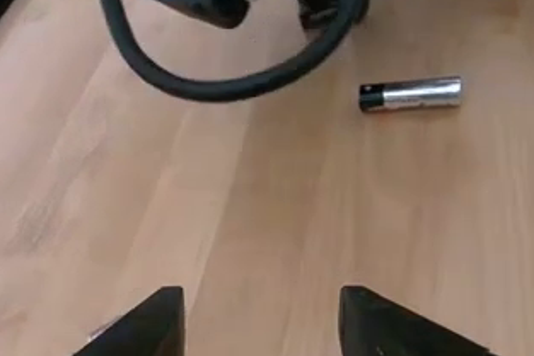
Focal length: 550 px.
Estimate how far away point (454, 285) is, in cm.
22.0
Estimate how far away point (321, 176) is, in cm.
27.7
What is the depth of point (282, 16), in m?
0.37
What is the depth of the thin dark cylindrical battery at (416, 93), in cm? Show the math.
True span ≈ 4.8 cm
Edge pixels: (358, 98), (460, 91)
Apparent span = sqrt((460 - 358)^2 + (98 - 91)^2) = 102 px
Distance from the camera = focal length * true span / apparent span = 550 * 4.8 / 102 = 25.9 cm
